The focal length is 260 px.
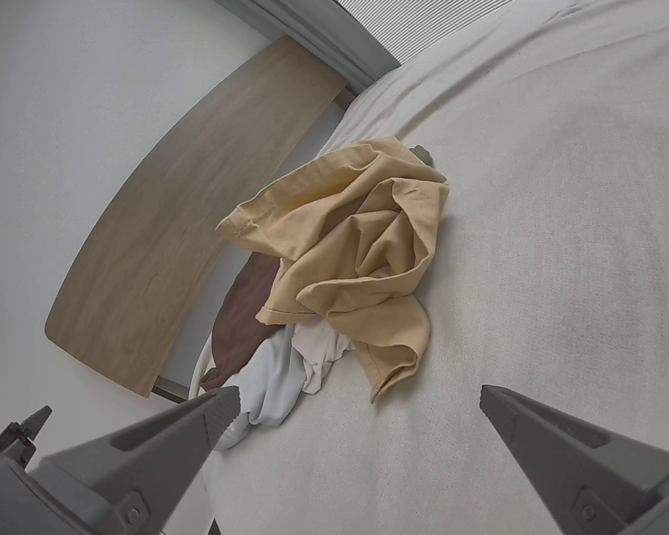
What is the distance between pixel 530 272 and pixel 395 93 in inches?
27.94

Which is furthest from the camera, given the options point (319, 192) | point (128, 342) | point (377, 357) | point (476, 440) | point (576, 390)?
point (128, 342)

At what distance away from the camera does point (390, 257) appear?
8.44 inches

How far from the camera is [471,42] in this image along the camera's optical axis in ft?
1.499

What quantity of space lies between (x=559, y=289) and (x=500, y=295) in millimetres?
42

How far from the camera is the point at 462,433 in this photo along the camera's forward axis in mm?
135

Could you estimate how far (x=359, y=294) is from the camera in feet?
0.712

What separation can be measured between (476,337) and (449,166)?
0.218 meters

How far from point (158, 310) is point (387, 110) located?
2.815 feet

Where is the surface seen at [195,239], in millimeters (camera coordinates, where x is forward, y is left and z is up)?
(758, 438, 87)

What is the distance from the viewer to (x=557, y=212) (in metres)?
0.149

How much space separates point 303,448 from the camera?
23.4cm

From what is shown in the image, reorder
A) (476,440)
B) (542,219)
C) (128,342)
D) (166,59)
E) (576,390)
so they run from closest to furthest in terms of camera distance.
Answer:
(576,390), (476,440), (542,219), (128,342), (166,59)

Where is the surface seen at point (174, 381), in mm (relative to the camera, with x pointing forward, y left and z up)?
(741, 534, -373)

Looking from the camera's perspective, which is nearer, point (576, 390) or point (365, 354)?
point (576, 390)

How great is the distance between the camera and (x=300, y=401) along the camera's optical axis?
0.282 metres

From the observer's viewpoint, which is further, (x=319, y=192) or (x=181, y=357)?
(x=181, y=357)

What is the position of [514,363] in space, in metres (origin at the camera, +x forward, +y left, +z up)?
(0.132, -0.110, -0.061)

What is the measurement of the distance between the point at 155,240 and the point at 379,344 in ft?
2.558

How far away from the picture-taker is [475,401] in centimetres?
13.9

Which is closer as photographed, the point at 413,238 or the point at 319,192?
the point at 413,238

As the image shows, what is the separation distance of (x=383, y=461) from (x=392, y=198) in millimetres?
216

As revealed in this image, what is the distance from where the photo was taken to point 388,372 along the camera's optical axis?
0.650ft
